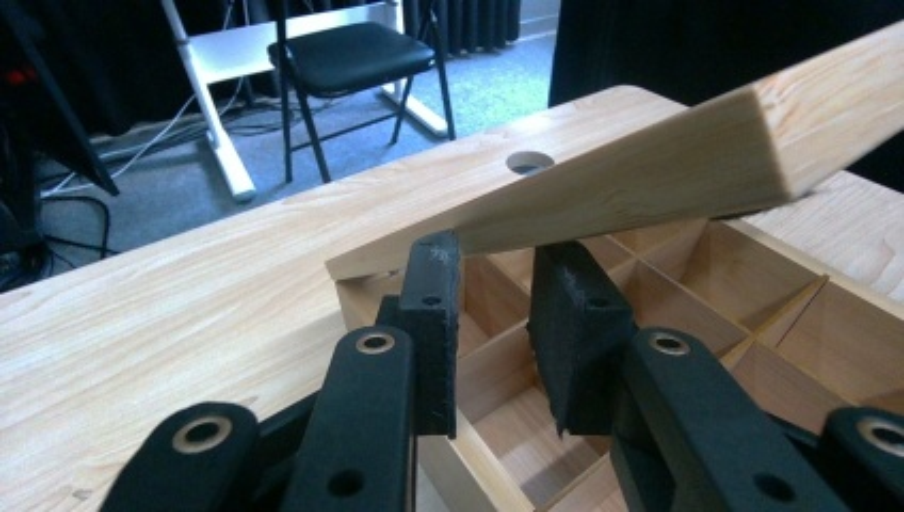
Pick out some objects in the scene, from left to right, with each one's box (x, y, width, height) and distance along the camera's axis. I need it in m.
1. black curtain: [19, 0, 501, 134]; 1.653 m
2. white metal desk frame: [162, 0, 286, 201]; 1.500 m
3. black folding chair: [269, 0, 187, 183]; 1.197 m
4. wooden compartment box: [339, 220, 565, 290]; 0.268 m

